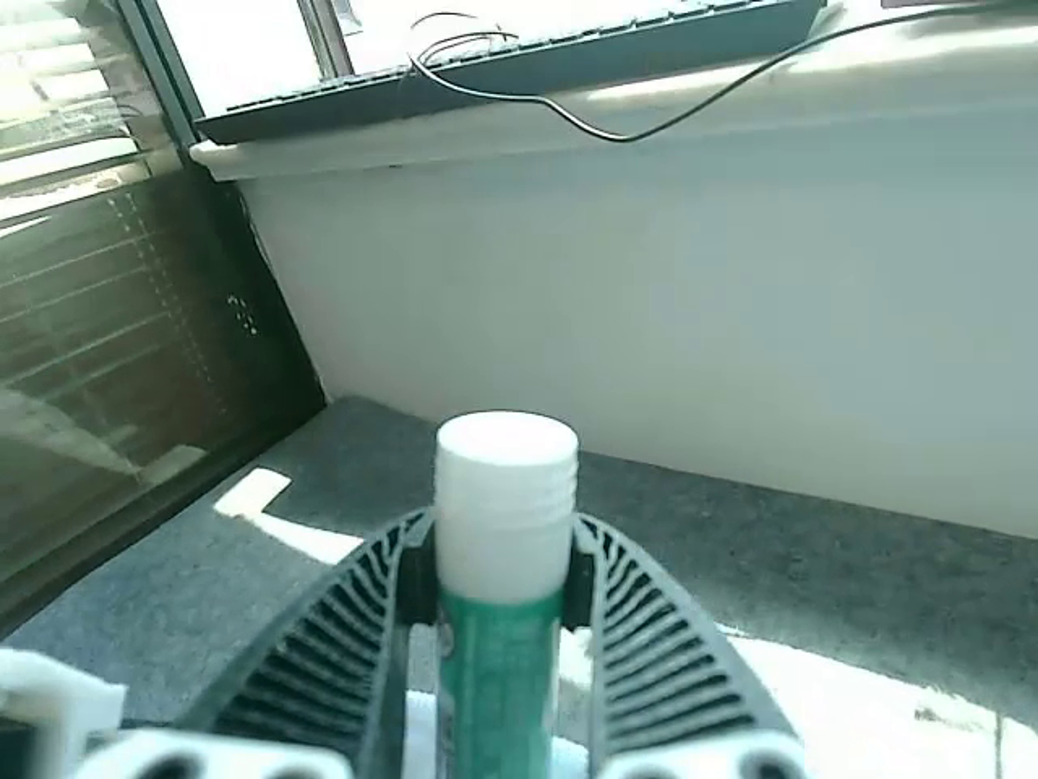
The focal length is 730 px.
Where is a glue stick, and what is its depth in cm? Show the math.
Pixel: (506, 463)
Endpoints: (439, 594), (561, 598)
Size in the image = √((561 − 439)² + (598 − 594)²) = 122 px
Real size ≈ 1.9 cm
Depth = focal length × real size / size in the image = 730 × 1.9 / 122 = 11.4 cm
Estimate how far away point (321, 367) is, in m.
0.755
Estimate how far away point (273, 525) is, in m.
0.600
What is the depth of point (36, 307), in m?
0.562
